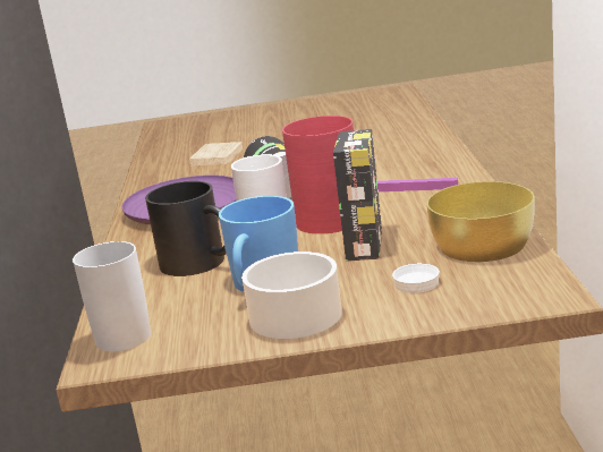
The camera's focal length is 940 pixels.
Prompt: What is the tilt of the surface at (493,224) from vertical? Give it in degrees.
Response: 1 degree

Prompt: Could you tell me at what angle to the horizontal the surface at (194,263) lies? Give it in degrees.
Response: 90 degrees

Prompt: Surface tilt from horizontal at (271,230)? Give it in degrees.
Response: 89 degrees

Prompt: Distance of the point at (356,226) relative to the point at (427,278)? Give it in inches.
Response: 4.6 in

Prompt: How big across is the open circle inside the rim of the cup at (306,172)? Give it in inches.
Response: 3.5 in

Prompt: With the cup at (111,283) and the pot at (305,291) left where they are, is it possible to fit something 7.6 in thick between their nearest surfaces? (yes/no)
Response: No

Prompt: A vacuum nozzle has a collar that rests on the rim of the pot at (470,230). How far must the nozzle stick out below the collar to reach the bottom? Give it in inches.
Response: 2.0 in

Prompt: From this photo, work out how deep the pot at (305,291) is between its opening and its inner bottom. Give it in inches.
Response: 1.9 in

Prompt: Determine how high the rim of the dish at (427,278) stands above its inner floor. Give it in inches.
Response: 0.4 in

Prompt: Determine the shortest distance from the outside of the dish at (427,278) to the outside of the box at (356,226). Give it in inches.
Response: 2.5 in

